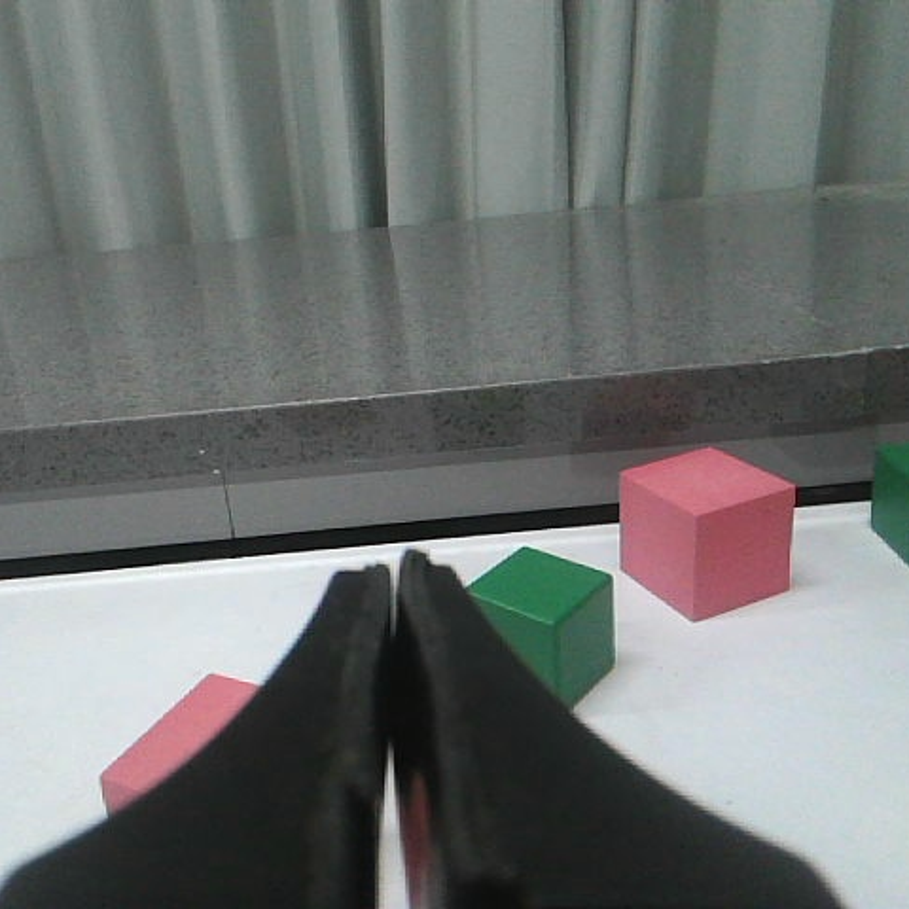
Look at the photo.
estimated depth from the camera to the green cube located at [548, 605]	40 cm
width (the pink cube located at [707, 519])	8 cm
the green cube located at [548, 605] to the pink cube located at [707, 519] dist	10 cm
